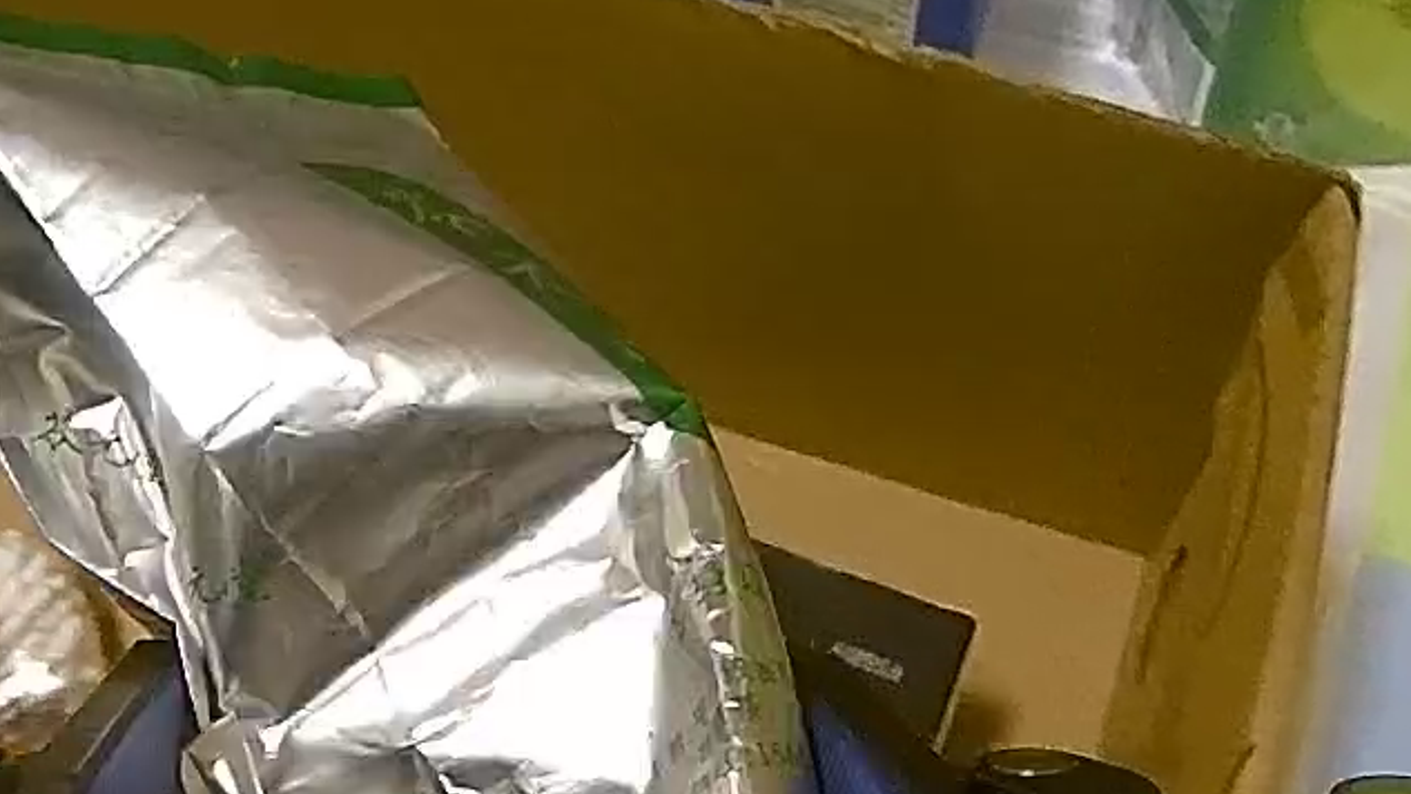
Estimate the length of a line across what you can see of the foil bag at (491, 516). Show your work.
Real size ≈ 4.6 cm
Edge pixels: (177, 638), (703, 434)
Size in pixels = √((703 - 177)² + (638 - 434)²) = 564 px
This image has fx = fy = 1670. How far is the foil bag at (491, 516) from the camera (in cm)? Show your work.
Depth = focal length · real size / size in pixels = 1670 · 4.6 / 564 = 13.6 cm
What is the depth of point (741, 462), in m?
0.35
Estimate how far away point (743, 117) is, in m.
0.28
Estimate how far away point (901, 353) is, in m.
0.31
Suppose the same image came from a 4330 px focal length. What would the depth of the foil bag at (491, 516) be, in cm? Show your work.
Depth = focal length · real size / size in pixels = 4330 · 4.6 / 564 = 35.3 cm
